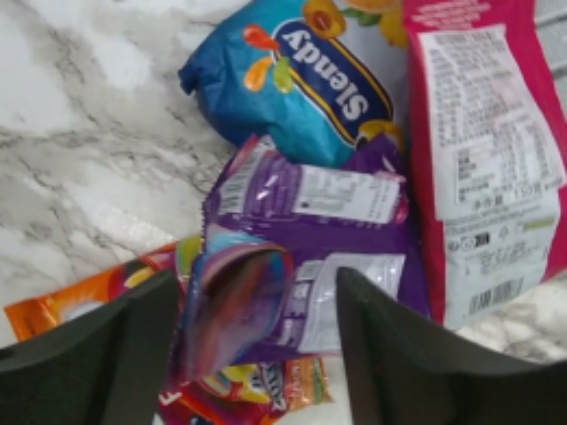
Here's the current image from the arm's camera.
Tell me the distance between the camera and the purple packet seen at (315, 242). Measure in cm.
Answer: 19.8
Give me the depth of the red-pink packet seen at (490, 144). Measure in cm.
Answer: 20.7
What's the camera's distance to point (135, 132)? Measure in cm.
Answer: 27.5
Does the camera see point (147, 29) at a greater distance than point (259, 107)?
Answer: Yes.
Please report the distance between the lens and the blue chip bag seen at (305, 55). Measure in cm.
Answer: 24.0
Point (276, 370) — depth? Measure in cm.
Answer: 23.4
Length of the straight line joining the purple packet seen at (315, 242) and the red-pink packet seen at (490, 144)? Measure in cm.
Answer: 9.7
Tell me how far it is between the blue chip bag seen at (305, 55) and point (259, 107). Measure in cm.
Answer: 3.9
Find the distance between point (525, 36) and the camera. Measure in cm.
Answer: 23.7
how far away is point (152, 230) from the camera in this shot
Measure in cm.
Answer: 26.9
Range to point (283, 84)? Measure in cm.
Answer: 23.7
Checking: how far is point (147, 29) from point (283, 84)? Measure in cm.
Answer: 11.6
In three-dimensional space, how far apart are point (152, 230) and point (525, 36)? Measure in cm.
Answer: 24.3
